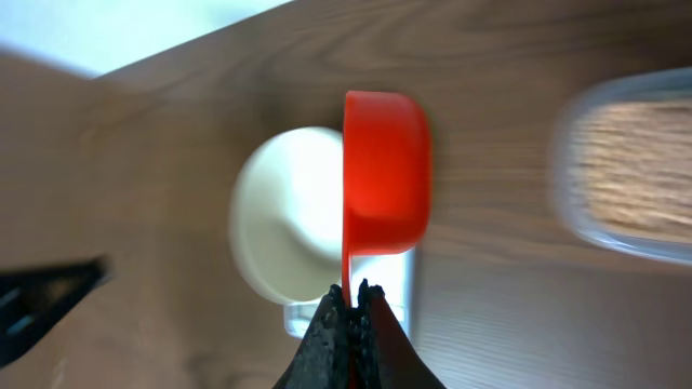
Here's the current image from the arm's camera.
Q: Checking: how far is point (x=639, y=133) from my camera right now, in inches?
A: 9.3 inches
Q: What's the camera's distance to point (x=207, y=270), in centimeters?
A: 55.7 centimeters
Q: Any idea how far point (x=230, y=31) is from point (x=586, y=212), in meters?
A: 0.575 meters
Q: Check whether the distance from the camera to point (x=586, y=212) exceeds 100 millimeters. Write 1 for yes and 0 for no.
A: 1
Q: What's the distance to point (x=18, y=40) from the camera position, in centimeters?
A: 72.0 centimeters
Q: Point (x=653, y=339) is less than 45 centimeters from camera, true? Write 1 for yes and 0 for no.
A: 1
